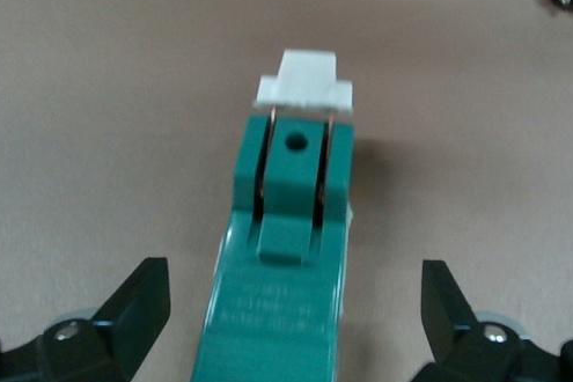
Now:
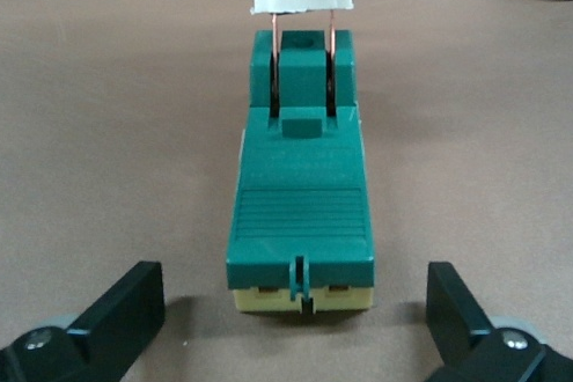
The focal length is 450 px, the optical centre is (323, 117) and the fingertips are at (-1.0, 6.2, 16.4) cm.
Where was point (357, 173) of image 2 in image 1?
[329, 318]
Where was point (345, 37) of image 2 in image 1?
[344, 134]
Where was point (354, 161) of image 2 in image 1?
[329, 303]
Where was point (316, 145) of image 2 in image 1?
[292, 278]
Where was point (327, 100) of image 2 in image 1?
[315, 208]
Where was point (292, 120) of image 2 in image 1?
[269, 253]
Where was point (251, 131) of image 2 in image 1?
[229, 245]
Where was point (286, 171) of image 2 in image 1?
[256, 311]
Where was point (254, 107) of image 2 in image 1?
[235, 210]
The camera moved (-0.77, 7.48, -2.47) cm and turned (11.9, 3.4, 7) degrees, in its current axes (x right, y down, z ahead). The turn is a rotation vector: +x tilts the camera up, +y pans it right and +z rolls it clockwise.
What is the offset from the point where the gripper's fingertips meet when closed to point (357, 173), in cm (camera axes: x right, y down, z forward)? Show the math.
Match in image 1: (329, 318)
Lens distortion: small
With the camera's turn undone = (329, 318) rotated by (-11.9, -3.4, -7) degrees = (335, 442)
Disparity in y = 442 - 173 = 269 px
Pixels from centre = 442 - 117 = 325 px
Depth = (focal length × move down - pixels from centre × move ahead) / disparity = (450 × 7.48 - 325 × (-2.47)) / 269 = (3366 - (-802.75)) / 269 = 4168.75 / 269 = 15.5 cm
Right of the camera = (x - centre x) × depth / focal length = (357 - 323) × 15.5 / 450 = 1.2 cm
Down from the camera = (y - centre y) × depth / focal length = (173 - 117) × 15.5 / 450 = 1.9 cm
Offset = (right, down, depth) - fingertips = (1.2, 1.9, 15.5) - (-1.0, 6.2, 16.4) = (2.2, -4.3, -0.9) cm
Would closing now pinch that exact spot? no
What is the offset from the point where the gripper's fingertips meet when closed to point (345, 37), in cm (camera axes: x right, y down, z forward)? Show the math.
Match in image 1: (344, 134)
Lens distortion: small
With the camera's turn undone = (344, 134) rotated by (-11.9, -3.4, -7) degrees = (325, 228)
Disparity in y = 228 - 37 = 191 px
Pixels from centre = 228 - 117 = 111 px
Depth = (focal length × move down - pixels from centre × move ahead) / disparity = (450 × 7.48 - 111 × (-2.47)) / 191 = (3366 - (-274.17)) / 191 = 3640.17 / 191 = 19.1 cm
Right of the camera = (x - centre x) × depth / focal length = (345 - 323) × 19.1 / 450 = 0.9 cm
Down from the camera = (y - centre y) × depth / focal length = (37 - 117) × 19.1 / 450 = -3.4 cm
Offset = (right, down, depth) - fingertips = (0.9, -3.4, 19.1) - (-1.0, 6.2, 16.4) = (1.9, -9.6, 2.7) cm
Would closing now pinch that exact spot? no
